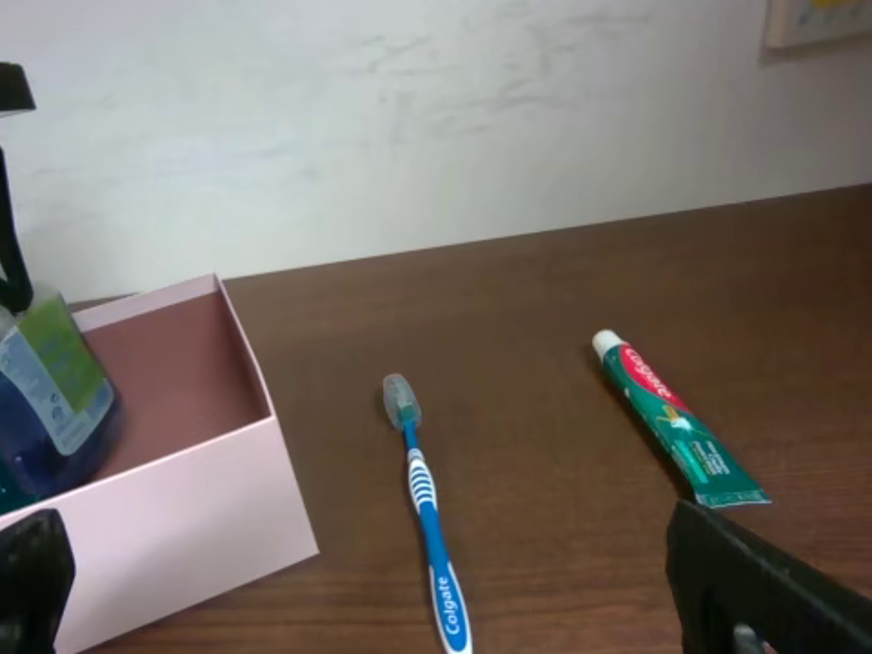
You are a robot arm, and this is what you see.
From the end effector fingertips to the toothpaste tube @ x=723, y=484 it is twenty-six centimetres.
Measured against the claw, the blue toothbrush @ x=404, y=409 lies right.
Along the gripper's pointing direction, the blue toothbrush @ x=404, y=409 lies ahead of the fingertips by twenty-four centimetres.
